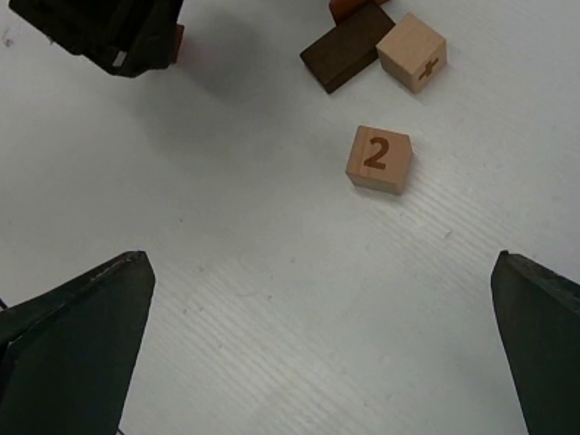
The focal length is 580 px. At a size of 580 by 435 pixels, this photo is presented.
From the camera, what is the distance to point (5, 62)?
17.51 inches

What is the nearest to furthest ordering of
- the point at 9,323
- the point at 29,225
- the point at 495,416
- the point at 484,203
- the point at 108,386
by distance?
the point at 9,323 → the point at 108,386 → the point at 495,416 → the point at 484,203 → the point at 29,225

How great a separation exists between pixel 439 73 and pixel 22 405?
0.314m

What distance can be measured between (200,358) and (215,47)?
0.680 feet

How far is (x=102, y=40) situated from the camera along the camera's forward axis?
0.279 metres

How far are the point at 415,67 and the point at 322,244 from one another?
0.118 meters

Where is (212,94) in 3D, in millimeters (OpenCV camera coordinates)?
(-52, -84, 390)

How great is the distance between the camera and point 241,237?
14.39 inches

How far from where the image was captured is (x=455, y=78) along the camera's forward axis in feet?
1.138

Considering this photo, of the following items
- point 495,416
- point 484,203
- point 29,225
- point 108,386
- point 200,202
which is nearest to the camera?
point 108,386

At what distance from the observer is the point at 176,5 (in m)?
0.318

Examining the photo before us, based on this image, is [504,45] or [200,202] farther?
[200,202]

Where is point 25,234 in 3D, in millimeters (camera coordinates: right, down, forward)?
(-184, 11, 409)

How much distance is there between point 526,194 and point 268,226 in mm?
155

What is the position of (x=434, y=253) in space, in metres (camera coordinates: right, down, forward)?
(0.084, 0.020, 0.331)

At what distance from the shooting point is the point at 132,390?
0.366m

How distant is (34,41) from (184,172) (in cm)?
17.4

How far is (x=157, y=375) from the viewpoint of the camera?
36.3 centimetres

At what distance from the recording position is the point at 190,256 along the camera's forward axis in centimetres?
37.2

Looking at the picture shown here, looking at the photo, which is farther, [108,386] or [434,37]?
[434,37]

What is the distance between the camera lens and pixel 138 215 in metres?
0.388

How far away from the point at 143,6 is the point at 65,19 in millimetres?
39

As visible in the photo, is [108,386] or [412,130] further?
[412,130]
